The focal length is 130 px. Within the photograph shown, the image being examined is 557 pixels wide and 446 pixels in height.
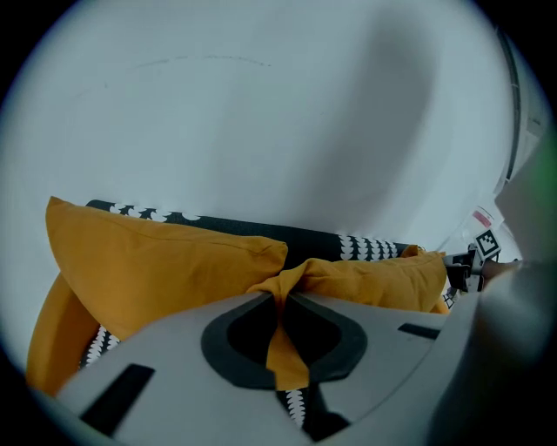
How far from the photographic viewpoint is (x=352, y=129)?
7.26 inches

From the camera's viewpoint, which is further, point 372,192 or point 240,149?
point 372,192

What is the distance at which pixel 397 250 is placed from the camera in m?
0.415

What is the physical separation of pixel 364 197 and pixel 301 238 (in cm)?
18.3

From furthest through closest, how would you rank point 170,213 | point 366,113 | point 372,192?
point 372,192 → point 170,213 → point 366,113

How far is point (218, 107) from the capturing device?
0.142 meters

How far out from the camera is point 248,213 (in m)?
0.266

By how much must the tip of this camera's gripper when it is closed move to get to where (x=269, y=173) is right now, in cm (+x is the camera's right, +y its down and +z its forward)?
(-2.2, -14.1, 10.9)

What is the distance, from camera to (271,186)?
23.5 centimetres

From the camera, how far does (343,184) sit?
25.3 cm

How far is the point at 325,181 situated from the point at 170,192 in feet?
0.990

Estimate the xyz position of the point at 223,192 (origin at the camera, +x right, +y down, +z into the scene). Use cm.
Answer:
(-9.9, -5.7, 22.7)

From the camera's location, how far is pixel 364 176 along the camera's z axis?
24.6 centimetres

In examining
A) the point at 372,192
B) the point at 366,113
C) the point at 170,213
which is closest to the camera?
the point at 366,113

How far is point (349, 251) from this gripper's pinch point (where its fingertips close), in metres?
0.298

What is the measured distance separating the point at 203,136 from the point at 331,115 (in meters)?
0.204

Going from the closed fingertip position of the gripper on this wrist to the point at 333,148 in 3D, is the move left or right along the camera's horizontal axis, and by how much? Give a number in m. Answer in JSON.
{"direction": "right", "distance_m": 0.092}

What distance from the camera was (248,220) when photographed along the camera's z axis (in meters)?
0.275

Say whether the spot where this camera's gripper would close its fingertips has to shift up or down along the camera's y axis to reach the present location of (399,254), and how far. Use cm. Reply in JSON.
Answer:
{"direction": "down", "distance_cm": 7.0}

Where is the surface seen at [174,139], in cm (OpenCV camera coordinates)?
(-16.1, -13.2, 15.3)

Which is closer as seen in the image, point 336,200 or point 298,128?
point 298,128

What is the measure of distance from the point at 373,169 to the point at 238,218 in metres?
0.314

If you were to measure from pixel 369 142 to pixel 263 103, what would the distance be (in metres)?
0.206

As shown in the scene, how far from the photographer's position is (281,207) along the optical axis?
0.880 ft

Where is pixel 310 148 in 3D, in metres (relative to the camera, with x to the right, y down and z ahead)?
(0.055, -0.128, 0.201)

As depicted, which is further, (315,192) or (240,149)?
(315,192)

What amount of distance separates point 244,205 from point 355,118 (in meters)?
0.260
